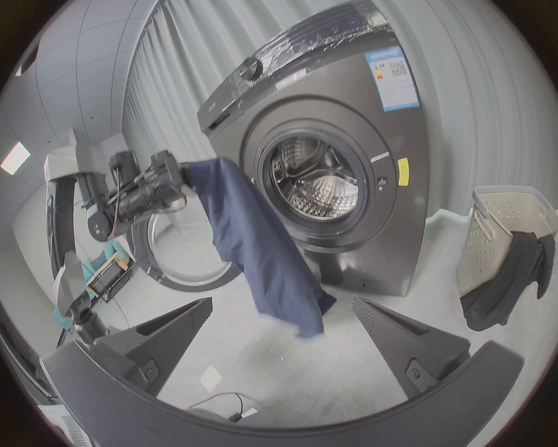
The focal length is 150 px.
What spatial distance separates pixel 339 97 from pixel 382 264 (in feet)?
1.459

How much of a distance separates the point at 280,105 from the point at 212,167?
219 millimetres

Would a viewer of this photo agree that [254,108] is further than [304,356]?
No

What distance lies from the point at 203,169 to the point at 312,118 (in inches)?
9.70

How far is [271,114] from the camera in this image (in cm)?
32.1

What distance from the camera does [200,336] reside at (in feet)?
2.007

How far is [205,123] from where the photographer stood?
0.420 m

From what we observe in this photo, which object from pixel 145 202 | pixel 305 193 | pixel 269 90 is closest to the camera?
pixel 145 202

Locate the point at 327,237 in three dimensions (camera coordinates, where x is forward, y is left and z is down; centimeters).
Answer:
(46.2, -14.9, 4.4)

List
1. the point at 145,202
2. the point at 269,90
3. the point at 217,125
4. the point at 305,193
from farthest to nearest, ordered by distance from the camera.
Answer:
the point at 305,193
the point at 217,125
the point at 269,90
the point at 145,202

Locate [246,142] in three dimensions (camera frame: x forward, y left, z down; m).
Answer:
(0.412, 0.099, -0.237)

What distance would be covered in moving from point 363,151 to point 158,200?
40.2 cm

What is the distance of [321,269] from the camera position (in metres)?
0.566

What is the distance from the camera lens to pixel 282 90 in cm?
26.1

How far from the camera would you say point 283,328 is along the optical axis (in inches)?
21.37

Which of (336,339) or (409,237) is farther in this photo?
(336,339)

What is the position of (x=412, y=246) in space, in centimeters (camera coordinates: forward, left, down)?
(30.9, -34.2, 6.1)

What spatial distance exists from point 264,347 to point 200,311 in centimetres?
60.2

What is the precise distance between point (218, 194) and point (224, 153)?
1.019ft

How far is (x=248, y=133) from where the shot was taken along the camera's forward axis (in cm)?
38.7

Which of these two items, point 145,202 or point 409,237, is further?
point 409,237

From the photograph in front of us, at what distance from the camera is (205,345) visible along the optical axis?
55.9 centimetres

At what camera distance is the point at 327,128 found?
282mm
